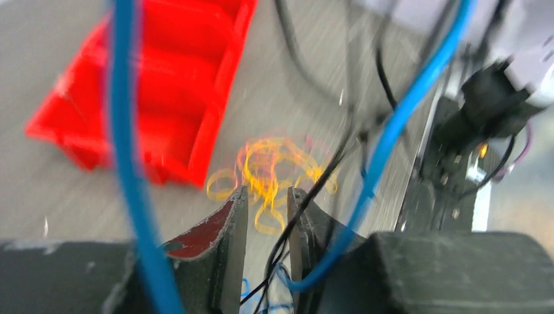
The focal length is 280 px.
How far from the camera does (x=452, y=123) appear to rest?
438 millimetres

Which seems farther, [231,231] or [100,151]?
[100,151]

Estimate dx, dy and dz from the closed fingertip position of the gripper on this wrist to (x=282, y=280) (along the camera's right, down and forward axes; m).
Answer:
(0.010, 0.126, 0.182)

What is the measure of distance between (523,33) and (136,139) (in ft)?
2.49

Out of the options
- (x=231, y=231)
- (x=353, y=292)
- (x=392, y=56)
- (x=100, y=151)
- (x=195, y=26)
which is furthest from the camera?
(x=392, y=56)

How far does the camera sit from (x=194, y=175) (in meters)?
0.33

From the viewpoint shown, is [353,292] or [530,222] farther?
[530,222]

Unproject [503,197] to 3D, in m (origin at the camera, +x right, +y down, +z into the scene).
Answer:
(0.364, 0.064, 0.449)

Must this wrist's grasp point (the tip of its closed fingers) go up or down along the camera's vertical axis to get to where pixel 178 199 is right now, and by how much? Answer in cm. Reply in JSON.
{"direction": "down", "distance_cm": 3.5}

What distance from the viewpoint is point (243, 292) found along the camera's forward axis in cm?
32.2

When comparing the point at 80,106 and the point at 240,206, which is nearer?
the point at 240,206

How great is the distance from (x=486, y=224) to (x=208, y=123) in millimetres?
431

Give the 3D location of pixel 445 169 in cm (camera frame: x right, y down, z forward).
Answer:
(26.7, 1.8, 44.5)

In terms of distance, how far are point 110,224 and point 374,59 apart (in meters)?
0.52

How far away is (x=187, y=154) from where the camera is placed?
0.38 m

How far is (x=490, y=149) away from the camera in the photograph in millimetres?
492

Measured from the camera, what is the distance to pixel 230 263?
8.1 cm

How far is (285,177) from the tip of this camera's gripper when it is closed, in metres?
0.25

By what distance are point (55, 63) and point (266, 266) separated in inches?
16.62

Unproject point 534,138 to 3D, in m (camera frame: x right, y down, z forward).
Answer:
(0.485, -0.037, 0.525)

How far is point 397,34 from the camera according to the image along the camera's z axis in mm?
599

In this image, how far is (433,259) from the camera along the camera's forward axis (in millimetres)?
33

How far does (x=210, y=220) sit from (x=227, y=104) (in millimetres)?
358

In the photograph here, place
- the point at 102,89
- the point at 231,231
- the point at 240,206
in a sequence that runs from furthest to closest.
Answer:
the point at 102,89 > the point at 240,206 > the point at 231,231

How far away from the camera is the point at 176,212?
34.8cm

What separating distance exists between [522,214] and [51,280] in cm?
58.5

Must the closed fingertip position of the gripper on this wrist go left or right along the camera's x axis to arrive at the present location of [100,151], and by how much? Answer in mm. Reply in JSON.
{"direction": "left", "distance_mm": 179}
